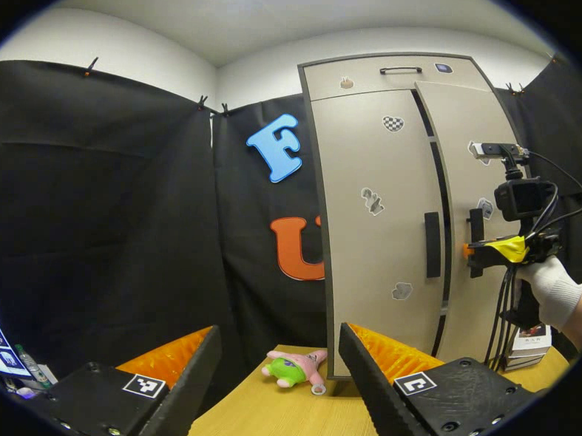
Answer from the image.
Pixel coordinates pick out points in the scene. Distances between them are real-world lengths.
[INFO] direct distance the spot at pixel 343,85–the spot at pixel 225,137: 30.7 inches
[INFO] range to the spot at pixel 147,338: 26.1 inches
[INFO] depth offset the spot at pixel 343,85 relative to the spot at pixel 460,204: 3.6 inches
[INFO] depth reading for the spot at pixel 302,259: 40.6 inches
